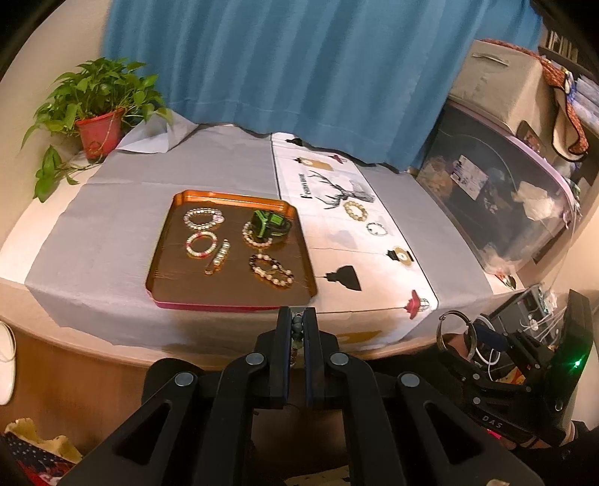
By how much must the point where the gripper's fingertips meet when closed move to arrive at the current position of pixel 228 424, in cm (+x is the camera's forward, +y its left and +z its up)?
(-8.7, 1.7, -0.8)

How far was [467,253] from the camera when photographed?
0.62m

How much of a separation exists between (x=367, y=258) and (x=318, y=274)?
0.13 meters

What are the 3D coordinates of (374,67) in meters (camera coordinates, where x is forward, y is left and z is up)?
(0.545, -0.252, 0.619)

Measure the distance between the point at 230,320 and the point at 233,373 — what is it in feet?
0.81

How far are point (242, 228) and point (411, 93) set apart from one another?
757 millimetres

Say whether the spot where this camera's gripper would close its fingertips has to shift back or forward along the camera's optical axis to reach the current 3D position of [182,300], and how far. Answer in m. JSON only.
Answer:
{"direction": "forward", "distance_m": 0.154}

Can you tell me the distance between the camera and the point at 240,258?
1.192 feet

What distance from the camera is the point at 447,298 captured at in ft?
1.47

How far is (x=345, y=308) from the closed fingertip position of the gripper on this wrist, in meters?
0.24

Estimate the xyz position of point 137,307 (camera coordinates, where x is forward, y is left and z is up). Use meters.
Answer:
(0.256, 0.221, -0.074)

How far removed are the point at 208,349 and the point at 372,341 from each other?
0.34m

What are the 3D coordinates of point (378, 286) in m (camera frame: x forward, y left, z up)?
(0.410, -0.150, -0.061)

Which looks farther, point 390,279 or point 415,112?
point 415,112

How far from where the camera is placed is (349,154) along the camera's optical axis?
794mm

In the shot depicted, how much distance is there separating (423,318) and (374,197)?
0.39m

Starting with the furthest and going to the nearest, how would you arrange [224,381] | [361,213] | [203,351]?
1. [361,213]
2. [203,351]
3. [224,381]

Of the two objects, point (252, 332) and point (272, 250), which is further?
point (272, 250)

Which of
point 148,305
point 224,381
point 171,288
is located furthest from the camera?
point 171,288

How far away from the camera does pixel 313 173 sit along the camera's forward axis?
2.119 ft

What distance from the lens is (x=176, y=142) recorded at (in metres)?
0.55

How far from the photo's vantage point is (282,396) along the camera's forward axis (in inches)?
2.39

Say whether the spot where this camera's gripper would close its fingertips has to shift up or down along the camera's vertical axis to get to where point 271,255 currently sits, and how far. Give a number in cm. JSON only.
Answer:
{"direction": "up", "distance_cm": 3.2}

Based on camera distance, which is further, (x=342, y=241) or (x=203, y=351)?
(x=342, y=241)

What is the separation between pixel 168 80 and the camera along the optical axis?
47.6 cm

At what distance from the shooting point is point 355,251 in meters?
0.46

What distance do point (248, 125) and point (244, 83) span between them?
0.16 m
